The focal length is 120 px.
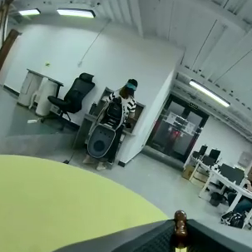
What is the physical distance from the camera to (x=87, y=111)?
261.6 centimetres

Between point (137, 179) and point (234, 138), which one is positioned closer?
point (137, 179)

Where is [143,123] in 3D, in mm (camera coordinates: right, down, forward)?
(326, -52, 2444)

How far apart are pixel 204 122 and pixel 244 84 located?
1.926 m

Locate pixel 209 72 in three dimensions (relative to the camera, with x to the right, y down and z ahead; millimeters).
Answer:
(1771, -1330, 2410)

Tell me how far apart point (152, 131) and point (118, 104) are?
2.425m

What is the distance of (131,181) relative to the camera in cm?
195.0

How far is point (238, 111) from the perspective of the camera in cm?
270.5

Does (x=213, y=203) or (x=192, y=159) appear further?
(x=192, y=159)

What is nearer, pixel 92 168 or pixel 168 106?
pixel 92 168

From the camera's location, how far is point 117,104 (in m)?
1.874

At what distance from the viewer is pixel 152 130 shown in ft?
13.302

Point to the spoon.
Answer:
[178,230]

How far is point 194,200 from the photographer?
1.908 m

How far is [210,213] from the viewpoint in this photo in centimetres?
148.2

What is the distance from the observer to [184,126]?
3775 millimetres

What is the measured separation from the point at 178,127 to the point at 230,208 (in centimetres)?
294.5

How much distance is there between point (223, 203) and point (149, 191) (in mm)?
2111
